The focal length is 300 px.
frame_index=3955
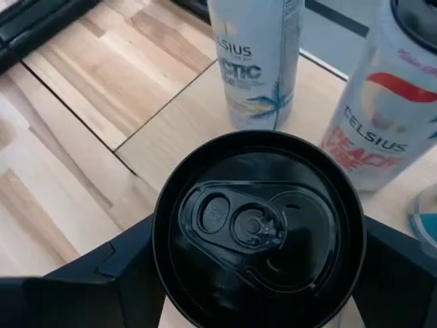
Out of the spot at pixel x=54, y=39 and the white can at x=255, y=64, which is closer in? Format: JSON {"answer": "white can at x=255, y=64"}
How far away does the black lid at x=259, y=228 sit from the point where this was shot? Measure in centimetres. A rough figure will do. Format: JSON {"answer_cm": 8}
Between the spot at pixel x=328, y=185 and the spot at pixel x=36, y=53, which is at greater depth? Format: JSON {"answer": "spot at pixel x=36, y=53"}
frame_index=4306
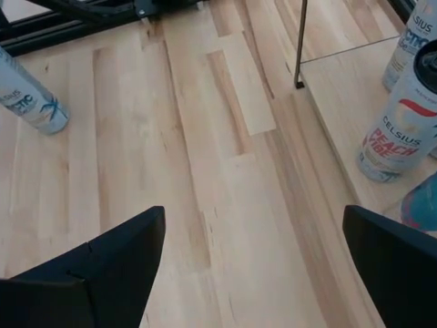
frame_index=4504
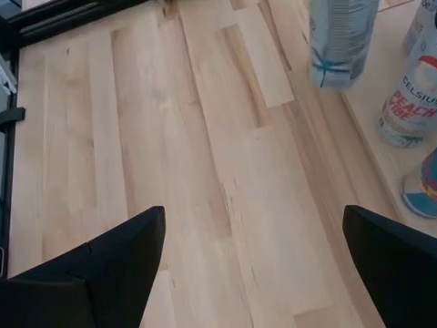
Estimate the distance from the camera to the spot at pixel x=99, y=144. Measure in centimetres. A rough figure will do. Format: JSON {"answer_cm": 48}
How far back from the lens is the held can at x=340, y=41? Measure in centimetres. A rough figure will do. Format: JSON {"answer_cm": 27}
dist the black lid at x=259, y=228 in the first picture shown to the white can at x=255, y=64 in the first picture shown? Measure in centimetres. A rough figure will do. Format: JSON {"answer_cm": 14}
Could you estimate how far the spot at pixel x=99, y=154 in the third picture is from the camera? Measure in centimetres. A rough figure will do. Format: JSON {"answer_cm": 47}
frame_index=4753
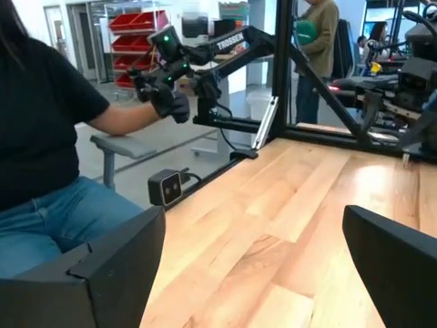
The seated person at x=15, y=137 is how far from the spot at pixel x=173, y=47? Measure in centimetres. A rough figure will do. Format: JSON {"answer_cm": 45}
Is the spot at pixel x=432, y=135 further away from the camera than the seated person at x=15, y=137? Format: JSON {"answer": false}
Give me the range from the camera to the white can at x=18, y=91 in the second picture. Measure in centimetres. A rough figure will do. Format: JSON {"answer_cm": 41}
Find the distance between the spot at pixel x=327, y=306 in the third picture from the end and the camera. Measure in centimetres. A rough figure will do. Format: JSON {"answer_cm": 33}
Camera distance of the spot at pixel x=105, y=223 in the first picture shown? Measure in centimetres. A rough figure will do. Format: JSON {"answer_cm": 30}
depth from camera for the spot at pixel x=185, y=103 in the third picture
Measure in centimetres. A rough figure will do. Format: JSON {"answer_cm": 47}
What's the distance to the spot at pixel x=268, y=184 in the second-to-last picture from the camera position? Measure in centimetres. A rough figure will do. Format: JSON {"answer_cm": 39}
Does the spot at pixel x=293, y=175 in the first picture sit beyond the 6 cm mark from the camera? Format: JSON {"answer": true}
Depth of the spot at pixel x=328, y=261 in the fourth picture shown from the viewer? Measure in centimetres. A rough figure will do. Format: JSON {"answer_cm": 34}
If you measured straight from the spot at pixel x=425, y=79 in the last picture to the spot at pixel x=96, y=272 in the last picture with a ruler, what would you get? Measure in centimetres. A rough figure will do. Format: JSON {"answer_cm": 55}
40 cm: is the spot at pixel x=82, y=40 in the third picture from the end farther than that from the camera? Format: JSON {"answer": true}
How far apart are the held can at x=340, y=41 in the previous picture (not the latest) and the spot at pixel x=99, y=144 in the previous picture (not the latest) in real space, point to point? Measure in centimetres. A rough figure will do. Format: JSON {"answer_cm": 38}
